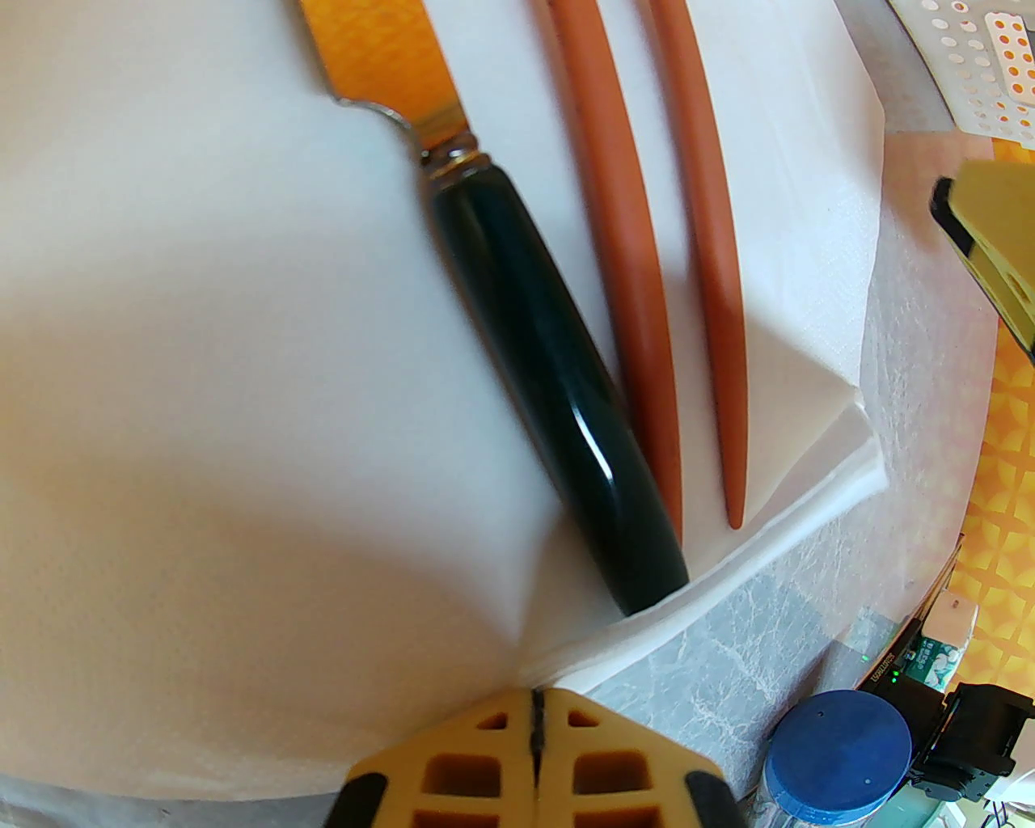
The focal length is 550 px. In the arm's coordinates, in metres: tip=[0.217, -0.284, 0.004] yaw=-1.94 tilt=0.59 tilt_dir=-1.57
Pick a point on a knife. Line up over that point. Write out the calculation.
Knife: at (550, 389)
Where the gripper would land: (493, 684)
Offset right in the image ≈ 0.000 m
Offset up in the image ≈ 0.057 m
Image right, in the arm's axes = (cos(yaw), sin(yaw)) = (cos(-1.94), sin(-1.94)) = (-0.361, -0.933)
Image up, in the arm's axes = (-sin(yaw), cos(yaw)) = (0.933, -0.361)
Move = offset right × image right + offset up × image up = 0.000 × (-0.361, -0.933) + 0.057 × (0.933, -0.361) = (0.053, -0.021) m
New position = tip + move = (0.217, -0.284) + (0.053, -0.021) = (0.270, -0.305) m
Distance to move = √(0.053² + (-0.021)²) = 0.057 m
Lined up before moving (within 0.02 m)? 0.057 ≥ 0.02, so no
